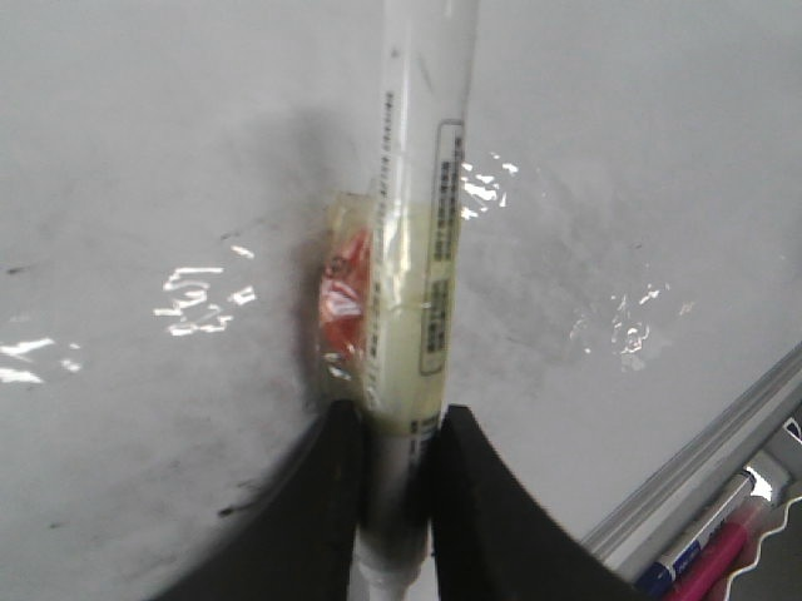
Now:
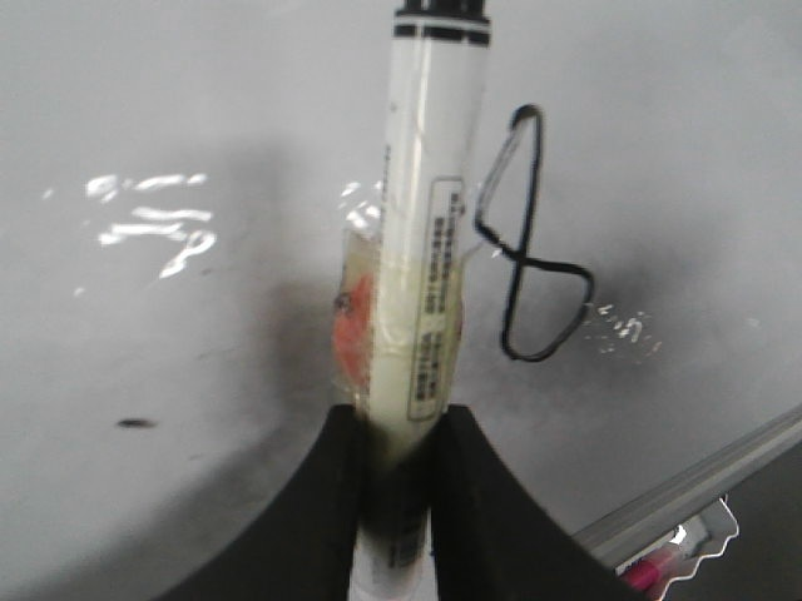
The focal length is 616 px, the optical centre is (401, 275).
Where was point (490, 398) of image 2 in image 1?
[467, 367]
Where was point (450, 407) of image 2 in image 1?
on the gripper
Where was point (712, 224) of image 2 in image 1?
[692, 117]
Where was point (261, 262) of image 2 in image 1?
[85, 247]
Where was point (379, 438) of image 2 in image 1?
moved
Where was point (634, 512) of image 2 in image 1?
[690, 467]
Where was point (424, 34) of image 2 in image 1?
out of view
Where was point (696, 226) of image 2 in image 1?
[672, 120]
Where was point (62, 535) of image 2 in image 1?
out of view
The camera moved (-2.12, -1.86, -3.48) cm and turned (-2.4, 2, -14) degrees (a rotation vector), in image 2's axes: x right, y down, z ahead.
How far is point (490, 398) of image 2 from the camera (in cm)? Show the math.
Match in image 1: (467, 367)
Lens distortion: small
Without the rotation = (467, 367) rotated by (2.4, -2, 14) degrees = (424, 351)
Disparity in x = 424 - 490 = -66 px
Pixels from centre = 424 - 401 = 23 px
Depth = (focal length · move right - pixels from centre · move ahead) / disparity = (616 · (-2.12) - 23 · (-3.48)) / (-66) = (-1305.92 - (-80.04)) / (-66) = -1225.88 / (-66) = 18.6 cm
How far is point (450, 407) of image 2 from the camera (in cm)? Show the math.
Match in image 1: it moves with the camera, so can't triangulate
Depth by eye ≈ 11.2 cm
